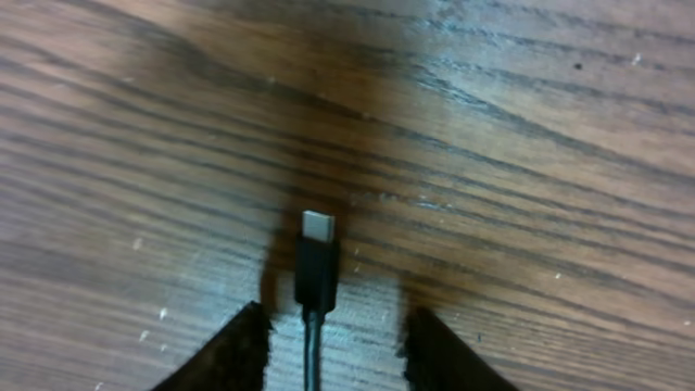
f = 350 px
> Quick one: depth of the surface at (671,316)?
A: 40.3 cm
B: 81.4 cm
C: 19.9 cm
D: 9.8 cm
D
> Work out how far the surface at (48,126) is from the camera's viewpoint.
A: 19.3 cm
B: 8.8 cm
B
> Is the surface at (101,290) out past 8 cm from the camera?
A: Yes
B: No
A
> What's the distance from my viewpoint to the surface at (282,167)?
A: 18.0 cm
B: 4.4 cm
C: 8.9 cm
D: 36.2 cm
C
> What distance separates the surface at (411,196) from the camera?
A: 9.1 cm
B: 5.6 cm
A
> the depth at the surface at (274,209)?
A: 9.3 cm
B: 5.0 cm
A
